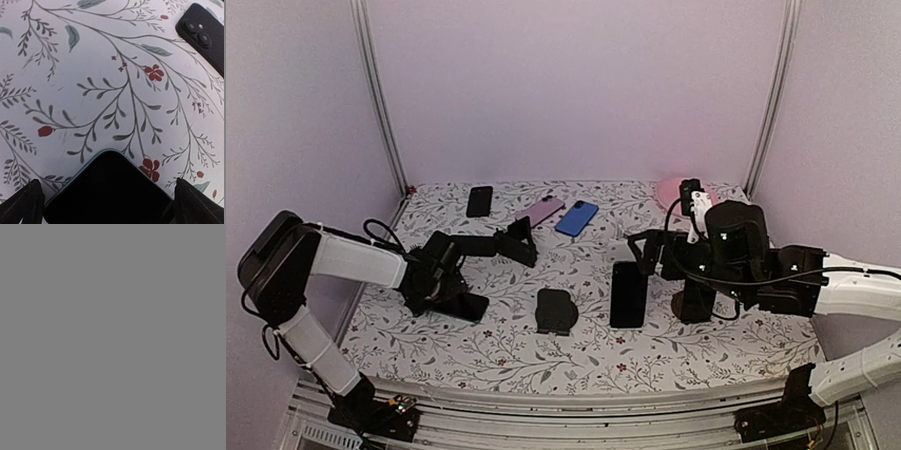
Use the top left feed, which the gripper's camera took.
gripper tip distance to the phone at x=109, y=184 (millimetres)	5
